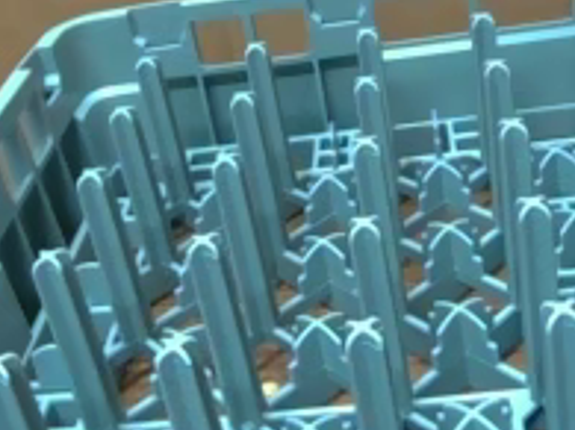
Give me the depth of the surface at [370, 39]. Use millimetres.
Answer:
About 476 millimetres
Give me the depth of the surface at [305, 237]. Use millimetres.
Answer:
About 449 millimetres
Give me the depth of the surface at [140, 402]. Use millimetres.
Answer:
About 385 millimetres
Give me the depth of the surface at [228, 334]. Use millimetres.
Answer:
About 331 millimetres
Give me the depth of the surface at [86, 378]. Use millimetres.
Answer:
About 352 millimetres
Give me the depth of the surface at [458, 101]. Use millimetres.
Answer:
About 496 millimetres
